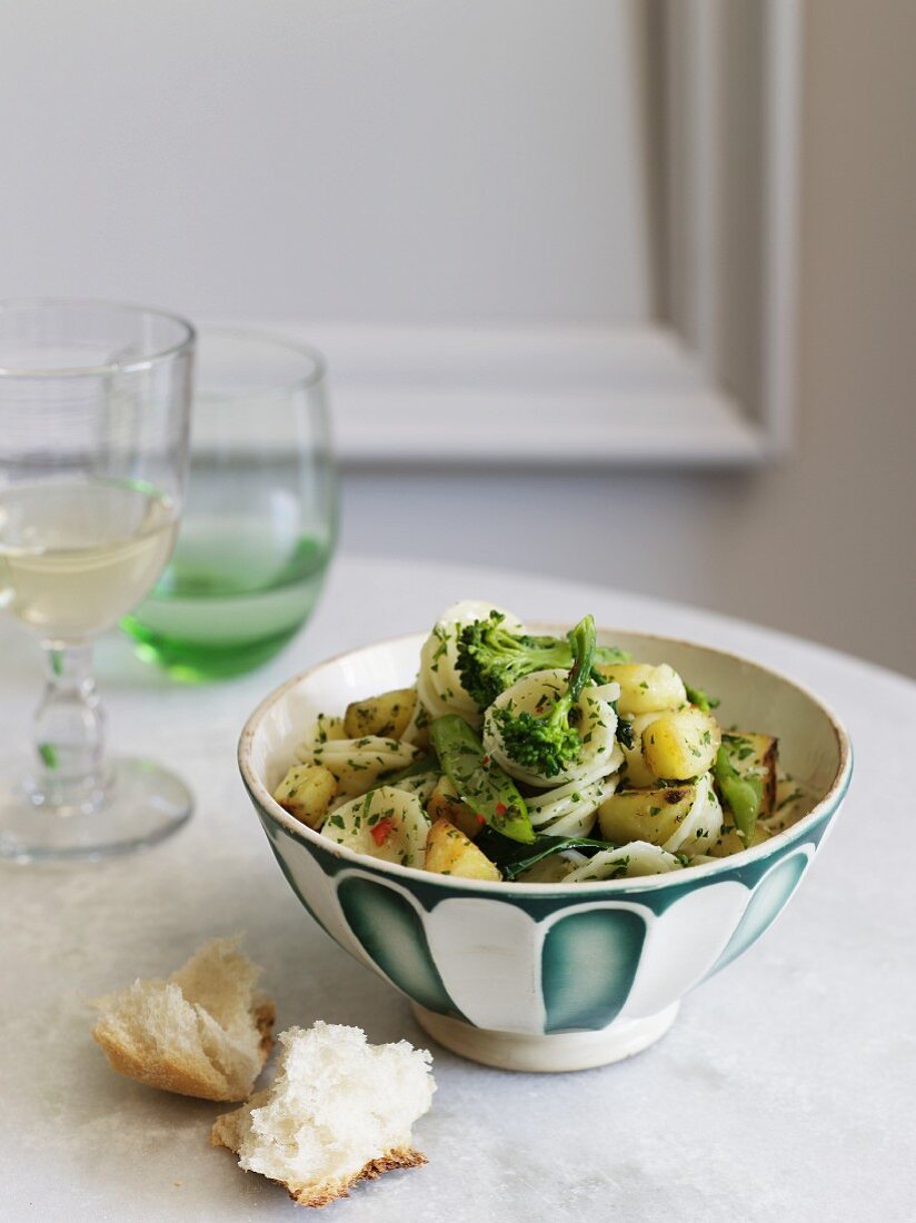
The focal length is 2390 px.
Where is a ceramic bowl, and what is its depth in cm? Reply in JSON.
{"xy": [547, 930], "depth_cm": 53.8}
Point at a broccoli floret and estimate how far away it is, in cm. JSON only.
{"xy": [511, 657], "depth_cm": 59.7}
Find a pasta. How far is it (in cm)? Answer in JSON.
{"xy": [538, 765], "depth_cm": 55.3}
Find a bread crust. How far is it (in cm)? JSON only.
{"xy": [326, 1186], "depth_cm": 53.9}
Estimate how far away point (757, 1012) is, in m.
0.620
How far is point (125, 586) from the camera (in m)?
0.729
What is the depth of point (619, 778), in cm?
58.1
